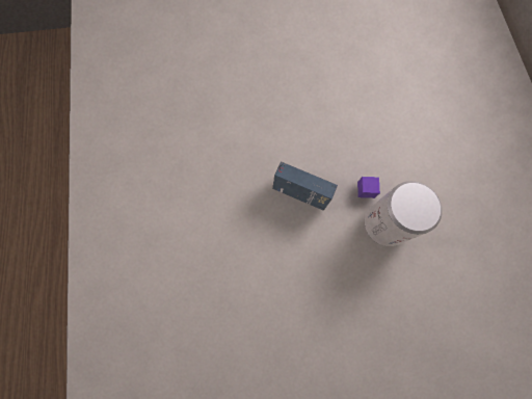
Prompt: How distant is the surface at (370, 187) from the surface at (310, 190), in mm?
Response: 110 millimeters

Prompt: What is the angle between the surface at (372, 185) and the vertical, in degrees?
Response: 90°

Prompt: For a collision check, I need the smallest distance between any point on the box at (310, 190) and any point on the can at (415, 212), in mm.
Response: 65 millimeters

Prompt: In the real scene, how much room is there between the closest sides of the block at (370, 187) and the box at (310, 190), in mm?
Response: 49 millimeters

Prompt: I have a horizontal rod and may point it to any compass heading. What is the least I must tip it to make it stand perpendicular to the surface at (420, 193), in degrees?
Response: 90°

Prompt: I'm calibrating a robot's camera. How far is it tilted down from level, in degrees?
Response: 73°

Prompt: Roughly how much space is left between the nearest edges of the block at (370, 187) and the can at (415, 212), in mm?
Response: 9 millimeters

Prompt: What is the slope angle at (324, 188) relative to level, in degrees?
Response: 1°

